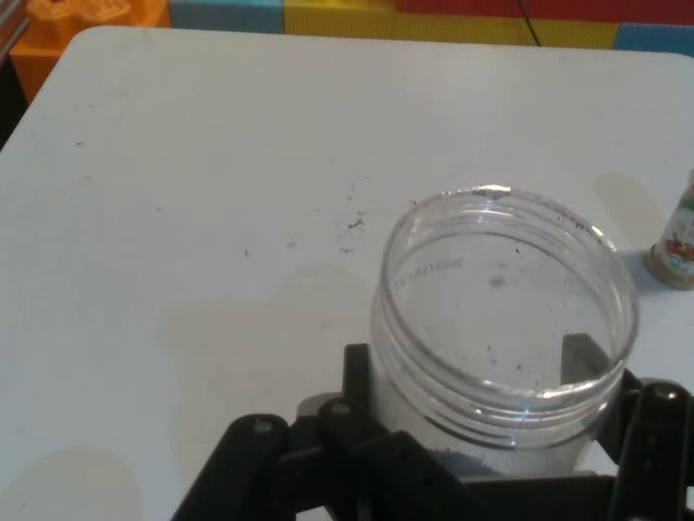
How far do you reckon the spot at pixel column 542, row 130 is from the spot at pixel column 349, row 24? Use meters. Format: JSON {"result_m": 0.425}
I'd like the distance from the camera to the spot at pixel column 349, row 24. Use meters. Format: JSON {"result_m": 0.871}
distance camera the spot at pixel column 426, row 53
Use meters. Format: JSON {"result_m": 0.612}
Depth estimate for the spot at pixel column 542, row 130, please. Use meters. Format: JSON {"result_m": 0.535}
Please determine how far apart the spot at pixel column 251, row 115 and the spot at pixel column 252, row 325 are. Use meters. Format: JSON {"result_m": 0.213}
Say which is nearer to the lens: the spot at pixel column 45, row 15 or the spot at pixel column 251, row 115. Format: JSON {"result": "spot at pixel column 251, row 115"}
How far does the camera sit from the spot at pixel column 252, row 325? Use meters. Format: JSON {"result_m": 0.387}
